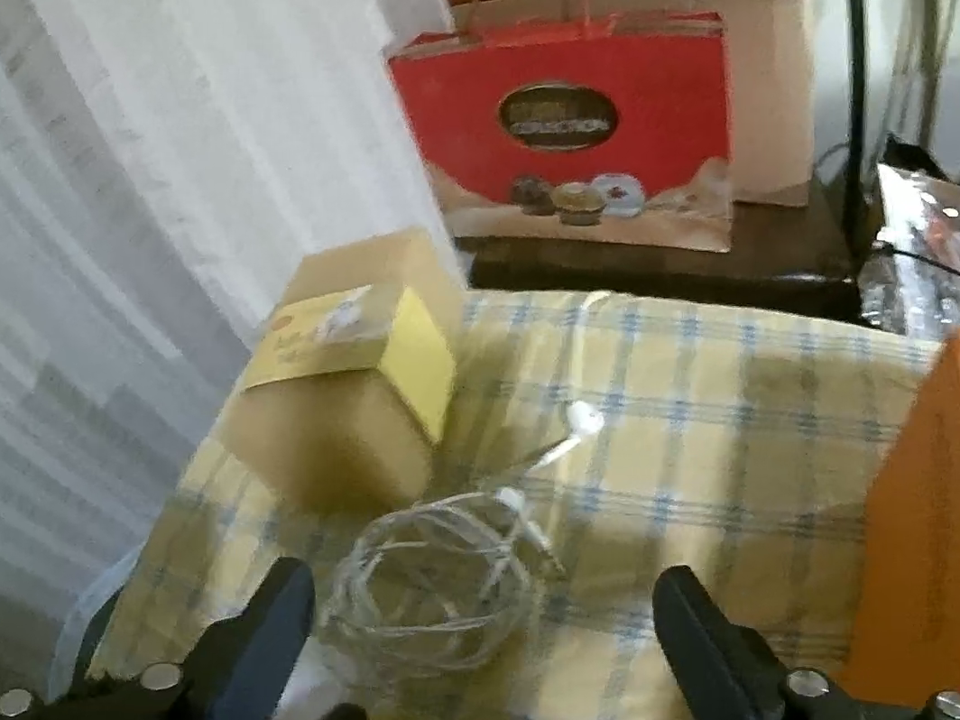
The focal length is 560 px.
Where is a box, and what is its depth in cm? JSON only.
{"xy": [337, 403], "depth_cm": 20.0}
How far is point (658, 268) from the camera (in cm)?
53.6
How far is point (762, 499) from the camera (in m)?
0.20
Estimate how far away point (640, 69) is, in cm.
38.9
